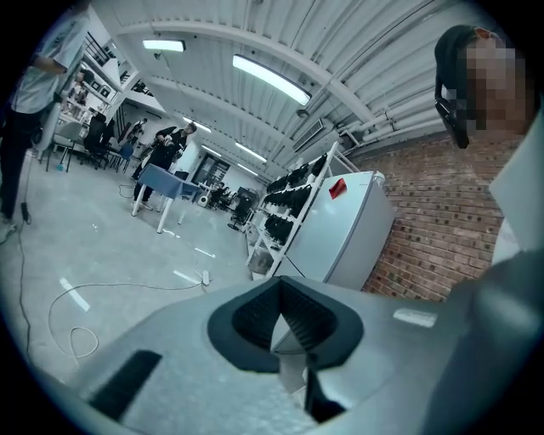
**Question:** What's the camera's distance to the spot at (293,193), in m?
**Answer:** 1.443 m

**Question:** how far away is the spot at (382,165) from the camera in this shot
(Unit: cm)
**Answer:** 129.9 cm

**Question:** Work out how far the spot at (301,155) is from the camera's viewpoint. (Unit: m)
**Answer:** 2.888 m

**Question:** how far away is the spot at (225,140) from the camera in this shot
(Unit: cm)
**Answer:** 411.5 cm

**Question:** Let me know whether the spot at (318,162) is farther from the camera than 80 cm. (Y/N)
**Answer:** Y

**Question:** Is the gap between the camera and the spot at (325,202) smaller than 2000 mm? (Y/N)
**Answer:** Y

